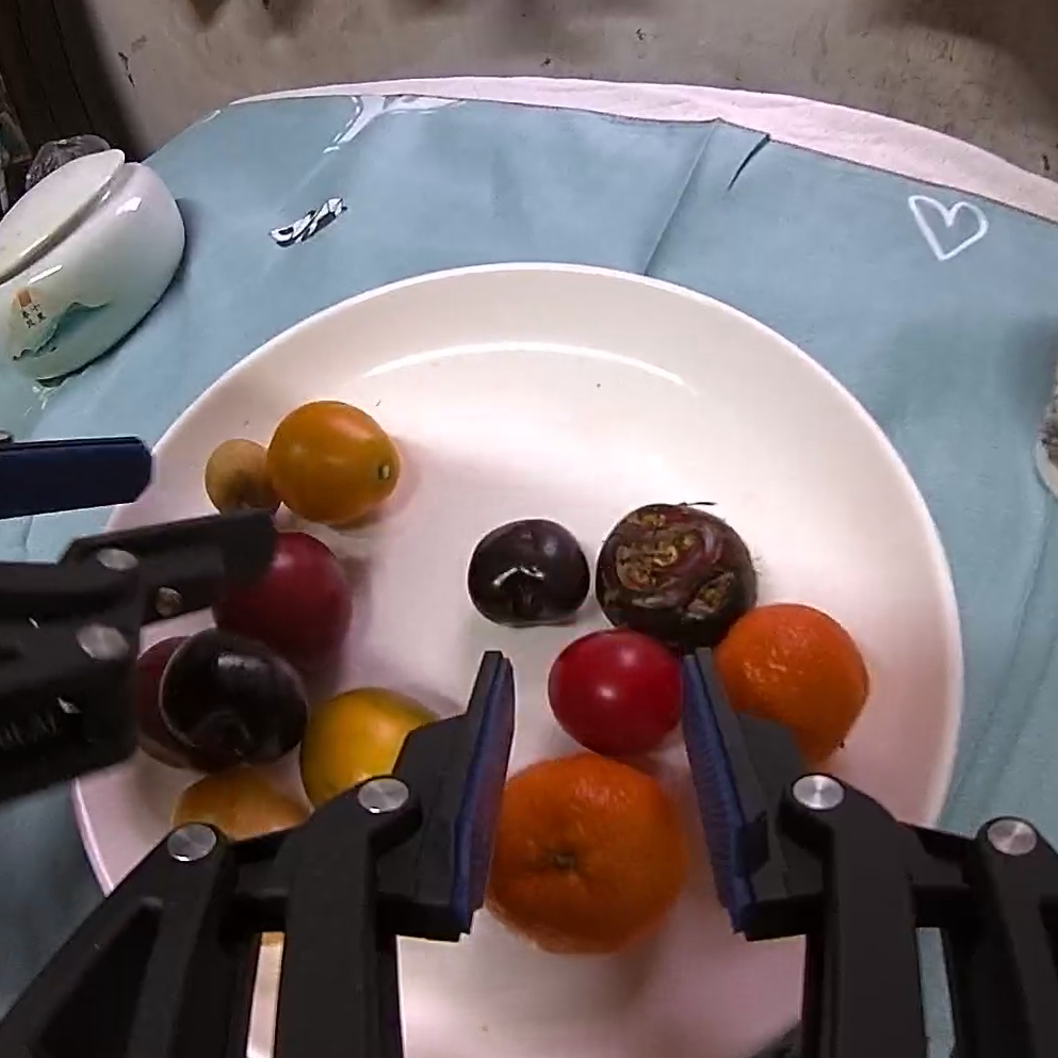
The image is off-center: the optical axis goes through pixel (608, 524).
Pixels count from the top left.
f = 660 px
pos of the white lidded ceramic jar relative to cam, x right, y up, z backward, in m (-0.254, 0.116, -0.225)
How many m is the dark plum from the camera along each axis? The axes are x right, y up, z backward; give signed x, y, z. (-0.019, -0.017, -0.162)
